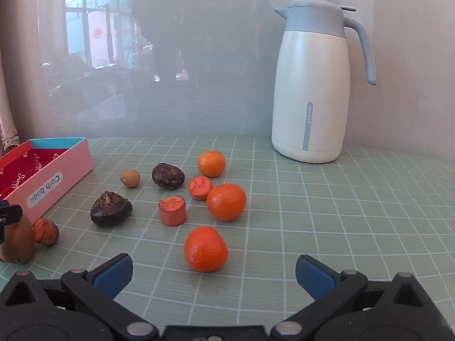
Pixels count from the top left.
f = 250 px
**Would a coin placed midway between the tangerine at column 204, row 247 and the white jug be on the left of the white jug in the photo?**
Yes.

**Moving the tangerine at column 204, row 247 and the white jug only sideways so that one eclipses the other as seen from the camera, which gets eclipsed, the tangerine at column 204, row 247 or the white jug?**
The white jug.

**If a photographer sorted just the white jug and the tangerine at column 204, row 247 into near and far layers, would the tangerine at column 204, row 247 go in the foreground or the background?**
The foreground.

**Pushing the tangerine at column 204, row 247 away from the white jug: right or left, camera view?**
Left.

